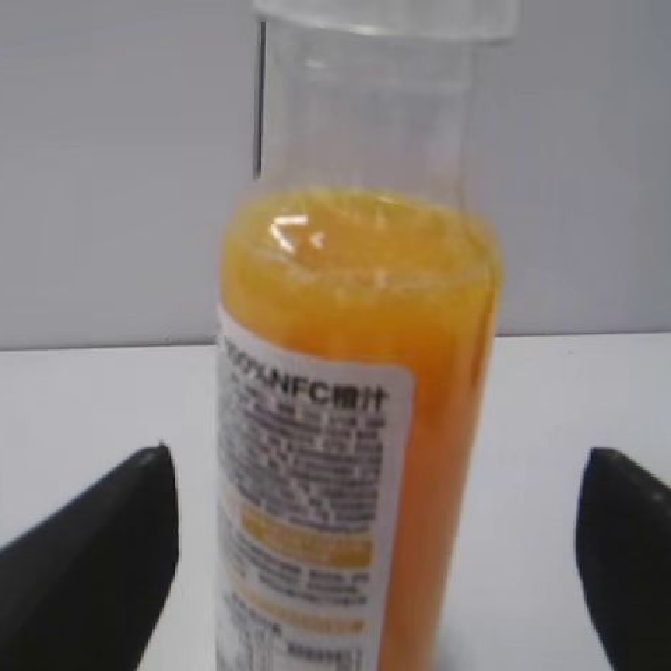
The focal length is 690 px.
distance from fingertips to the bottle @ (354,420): 2.0cm.
